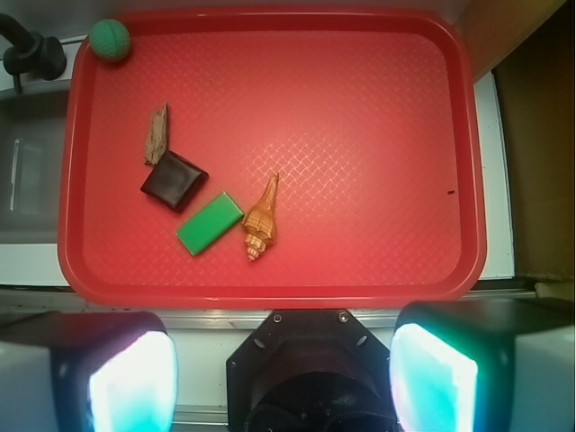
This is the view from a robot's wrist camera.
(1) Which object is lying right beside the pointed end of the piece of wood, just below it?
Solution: The dark square block
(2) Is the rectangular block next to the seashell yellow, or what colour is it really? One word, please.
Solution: Green
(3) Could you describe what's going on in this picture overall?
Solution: A red tray with a textured surface is seen from above, holding a handful of small objects, including a spiral shell, a green block, a dark square piece, a bit of wood and a ball. Most of them sit toward the left, leaving the right side mostly empty. Parts of a gripper with glowing lights show along the bottom edge.
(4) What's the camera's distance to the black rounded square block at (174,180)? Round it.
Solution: 11 inches
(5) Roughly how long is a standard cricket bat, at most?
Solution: About 96 centimetres
